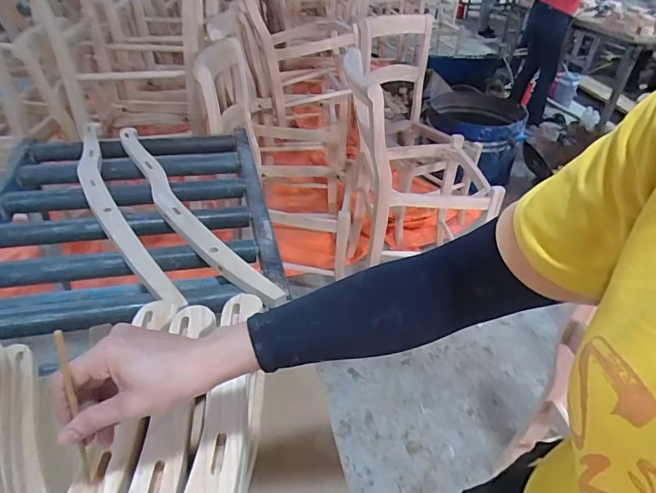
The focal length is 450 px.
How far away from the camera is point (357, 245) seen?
212.5cm

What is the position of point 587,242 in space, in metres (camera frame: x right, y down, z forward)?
(0.150, -0.003, 0.260)

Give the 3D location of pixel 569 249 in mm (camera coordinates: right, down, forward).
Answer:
(143, 2, 267)

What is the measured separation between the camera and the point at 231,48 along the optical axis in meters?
1.716

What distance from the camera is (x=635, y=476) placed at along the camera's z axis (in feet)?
0.585

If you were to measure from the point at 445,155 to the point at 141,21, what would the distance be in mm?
1693

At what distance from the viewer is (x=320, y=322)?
1.226 ft

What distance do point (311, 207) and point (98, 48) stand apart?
1306 mm

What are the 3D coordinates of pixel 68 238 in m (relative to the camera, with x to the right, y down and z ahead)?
(-0.625, -0.020, 1.085)

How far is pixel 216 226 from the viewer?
1.157m

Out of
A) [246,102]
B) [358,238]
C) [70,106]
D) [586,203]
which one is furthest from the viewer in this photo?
[358,238]

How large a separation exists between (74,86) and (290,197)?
120.2cm

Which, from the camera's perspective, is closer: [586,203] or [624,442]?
[624,442]

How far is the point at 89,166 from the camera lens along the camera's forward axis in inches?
48.02

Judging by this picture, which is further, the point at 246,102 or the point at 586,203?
the point at 246,102

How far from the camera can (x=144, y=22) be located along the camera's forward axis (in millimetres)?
2322

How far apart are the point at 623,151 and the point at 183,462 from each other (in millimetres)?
444

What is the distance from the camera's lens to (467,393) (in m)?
1.686

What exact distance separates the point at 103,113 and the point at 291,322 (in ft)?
6.382

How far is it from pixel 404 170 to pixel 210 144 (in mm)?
921

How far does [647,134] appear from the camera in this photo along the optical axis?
22.1 centimetres

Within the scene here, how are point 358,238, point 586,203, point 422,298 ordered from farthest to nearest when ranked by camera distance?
point 358,238 → point 422,298 → point 586,203
